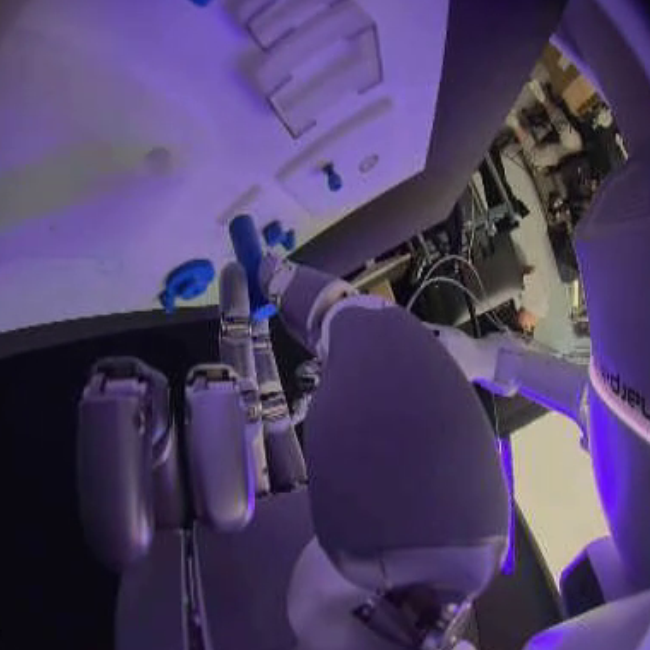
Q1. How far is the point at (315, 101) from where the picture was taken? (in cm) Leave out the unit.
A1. 11.7

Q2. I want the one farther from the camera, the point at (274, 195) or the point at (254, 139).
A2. point at (274, 195)

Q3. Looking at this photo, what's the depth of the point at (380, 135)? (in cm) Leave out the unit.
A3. 19.1

